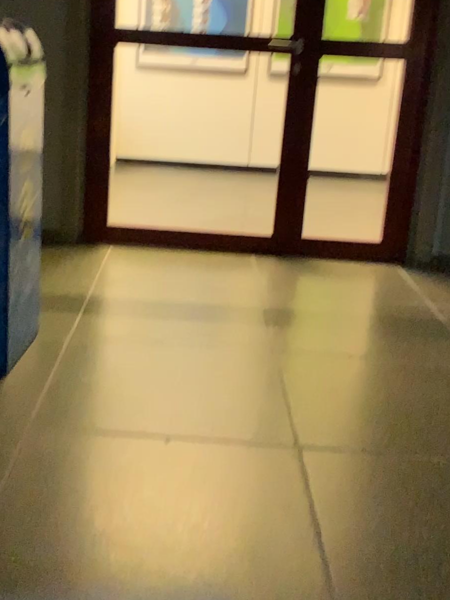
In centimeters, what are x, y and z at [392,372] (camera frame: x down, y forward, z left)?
(24, 279, -57)

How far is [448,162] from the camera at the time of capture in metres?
3.96

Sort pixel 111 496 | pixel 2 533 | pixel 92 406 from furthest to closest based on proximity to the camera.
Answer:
pixel 92 406 > pixel 111 496 > pixel 2 533

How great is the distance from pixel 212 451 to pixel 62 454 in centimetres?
39

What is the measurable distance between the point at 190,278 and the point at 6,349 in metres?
1.29

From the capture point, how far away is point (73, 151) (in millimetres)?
3979

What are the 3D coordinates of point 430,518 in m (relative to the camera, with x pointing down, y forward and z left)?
(0.51, 1.94, -0.48)

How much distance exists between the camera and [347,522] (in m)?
1.89

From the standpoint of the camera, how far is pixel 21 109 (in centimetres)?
237

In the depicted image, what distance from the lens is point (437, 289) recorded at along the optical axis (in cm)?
382

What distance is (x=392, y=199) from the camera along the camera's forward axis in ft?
13.4

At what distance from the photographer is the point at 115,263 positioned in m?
3.81

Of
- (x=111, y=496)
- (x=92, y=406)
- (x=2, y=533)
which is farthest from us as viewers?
(x=92, y=406)

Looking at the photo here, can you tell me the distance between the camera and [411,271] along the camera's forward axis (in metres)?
4.04

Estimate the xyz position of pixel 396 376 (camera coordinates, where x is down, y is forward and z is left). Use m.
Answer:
(0.25, 2.76, -0.58)

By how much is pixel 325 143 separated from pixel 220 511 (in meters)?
3.34

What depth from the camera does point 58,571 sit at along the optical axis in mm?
1631

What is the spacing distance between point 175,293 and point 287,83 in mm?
1259

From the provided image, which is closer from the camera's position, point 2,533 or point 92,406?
point 2,533

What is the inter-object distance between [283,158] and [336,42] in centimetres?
63

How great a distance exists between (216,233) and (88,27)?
48.7 inches

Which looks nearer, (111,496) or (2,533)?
(2,533)
